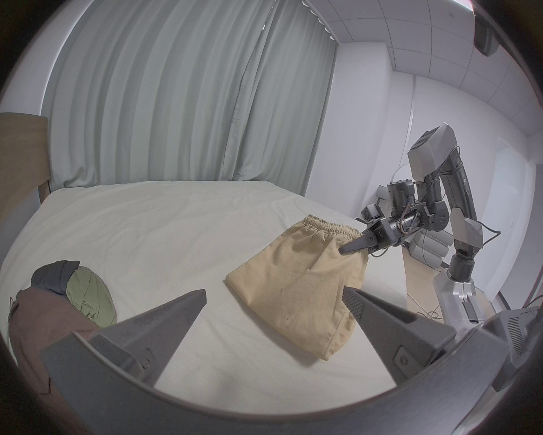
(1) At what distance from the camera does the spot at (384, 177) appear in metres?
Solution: Somewhere near 2.0 metres.
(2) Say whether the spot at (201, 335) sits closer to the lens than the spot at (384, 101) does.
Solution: yes
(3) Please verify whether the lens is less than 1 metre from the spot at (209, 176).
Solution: no
